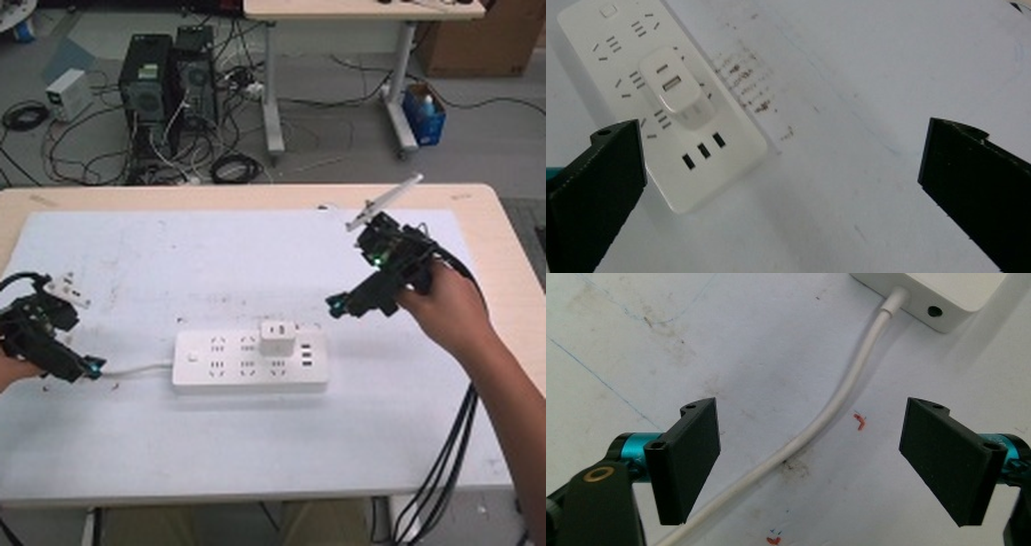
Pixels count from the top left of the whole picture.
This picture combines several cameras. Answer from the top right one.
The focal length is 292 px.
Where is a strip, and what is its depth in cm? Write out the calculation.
Pixel: (627, 33)
Edge pixels: (616, 117), (707, 61)
Span in pixels = √((707 - 616)² + (117 - 61)²) = 107 px
Actual span ≈ 8.6 cm
Distance from the camera = focal length · actual span / span in pixels = 292 · 8.6 / 107 = 23.5 cm
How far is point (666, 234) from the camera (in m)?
0.230
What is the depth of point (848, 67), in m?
0.271
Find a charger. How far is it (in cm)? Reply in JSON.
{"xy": [673, 89], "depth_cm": 23.2}
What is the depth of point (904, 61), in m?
0.272
